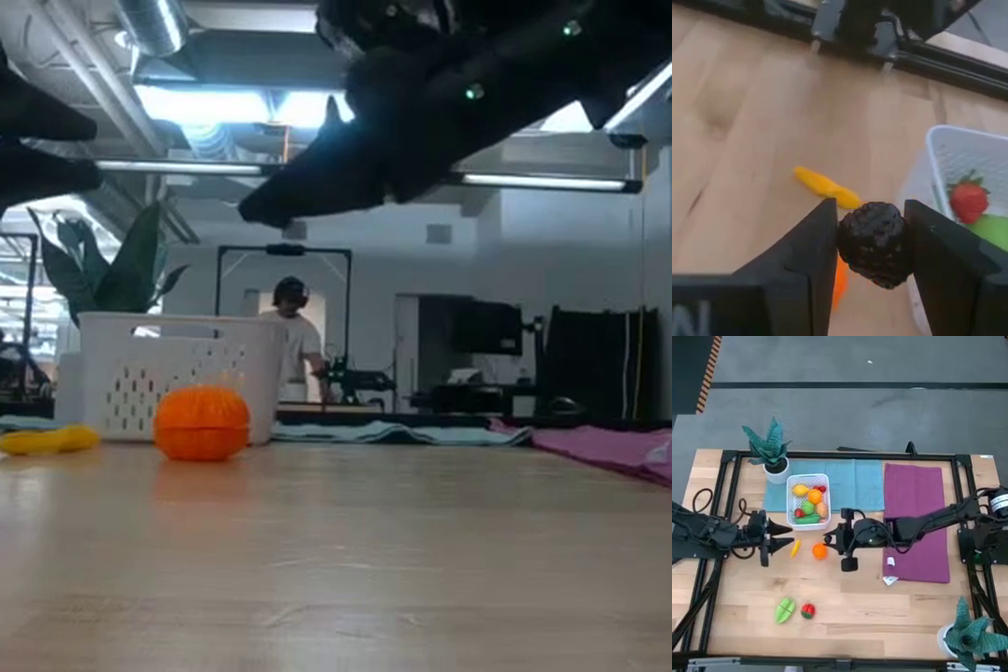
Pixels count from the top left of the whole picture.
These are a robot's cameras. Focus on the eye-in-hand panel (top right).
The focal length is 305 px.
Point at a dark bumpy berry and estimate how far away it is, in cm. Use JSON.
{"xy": [875, 243], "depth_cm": 9.1}
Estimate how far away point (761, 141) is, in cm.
29.7
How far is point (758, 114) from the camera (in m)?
0.318
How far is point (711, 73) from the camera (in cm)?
33.8
